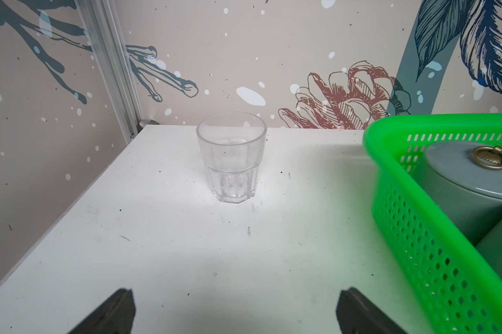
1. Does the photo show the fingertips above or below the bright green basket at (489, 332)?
above
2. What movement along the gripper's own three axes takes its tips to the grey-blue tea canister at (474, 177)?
right 18 cm / up 1 cm / forward 8 cm
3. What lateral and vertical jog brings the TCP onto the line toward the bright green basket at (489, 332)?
right 14 cm / down 4 cm
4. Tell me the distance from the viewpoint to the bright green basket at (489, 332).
12 cm
